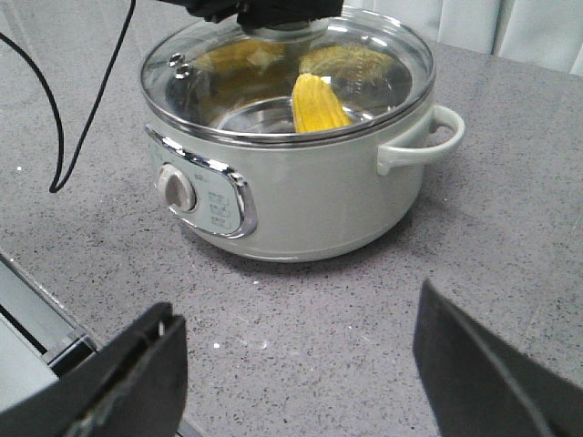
extra depth of the point at (489, 46) over the point at (258, 294) (inches): 12
the point at (111, 275) distance from viewpoint (inches): 15
range to the point at (487, 56) (inches): 26
